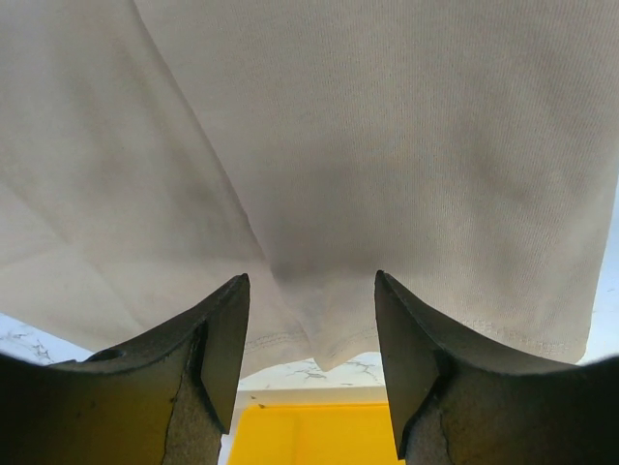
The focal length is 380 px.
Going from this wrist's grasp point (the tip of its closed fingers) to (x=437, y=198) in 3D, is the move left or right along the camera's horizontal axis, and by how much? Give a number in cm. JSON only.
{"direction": "right", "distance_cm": 4.5}

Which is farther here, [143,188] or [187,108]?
[143,188]

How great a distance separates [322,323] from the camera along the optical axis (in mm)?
196

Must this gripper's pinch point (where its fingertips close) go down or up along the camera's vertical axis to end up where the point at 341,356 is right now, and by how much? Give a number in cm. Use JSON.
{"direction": "down", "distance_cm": 5.0}

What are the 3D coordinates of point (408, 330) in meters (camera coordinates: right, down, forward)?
(0.024, 0.025, 0.097)

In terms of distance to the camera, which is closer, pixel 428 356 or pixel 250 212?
pixel 428 356

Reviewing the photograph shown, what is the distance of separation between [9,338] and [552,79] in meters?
0.318

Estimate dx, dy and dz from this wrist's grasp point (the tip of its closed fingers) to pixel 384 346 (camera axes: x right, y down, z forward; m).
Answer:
(0.025, 0.019, -0.021)

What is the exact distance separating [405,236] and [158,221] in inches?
4.00

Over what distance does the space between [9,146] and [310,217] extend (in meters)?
0.116

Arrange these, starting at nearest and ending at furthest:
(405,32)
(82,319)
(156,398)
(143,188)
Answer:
(156,398), (405,32), (143,188), (82,319)

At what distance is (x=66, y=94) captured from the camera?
123mm

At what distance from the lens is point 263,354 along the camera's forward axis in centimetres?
21.2

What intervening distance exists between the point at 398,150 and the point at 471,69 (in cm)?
3.1

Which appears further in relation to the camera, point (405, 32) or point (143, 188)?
point (143, 188)

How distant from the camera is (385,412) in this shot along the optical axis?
0.246 meters

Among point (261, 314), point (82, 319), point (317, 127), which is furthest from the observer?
point (82, 319)

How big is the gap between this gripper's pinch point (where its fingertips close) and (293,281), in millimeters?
28

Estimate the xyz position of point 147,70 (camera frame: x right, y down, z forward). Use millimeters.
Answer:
(-51, -50, 115)

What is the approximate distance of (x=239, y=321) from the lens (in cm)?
12.9

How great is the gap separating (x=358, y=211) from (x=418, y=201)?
0.022 metres

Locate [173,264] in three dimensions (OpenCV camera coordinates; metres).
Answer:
(-0.066, 0.014, 0.177)

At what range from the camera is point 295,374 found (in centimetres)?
23.9

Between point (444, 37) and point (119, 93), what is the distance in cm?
10.0

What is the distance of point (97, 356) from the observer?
7.3 centimetres

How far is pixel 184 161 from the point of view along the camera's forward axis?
0.447 feet

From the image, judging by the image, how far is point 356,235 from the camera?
15.2 centimetres
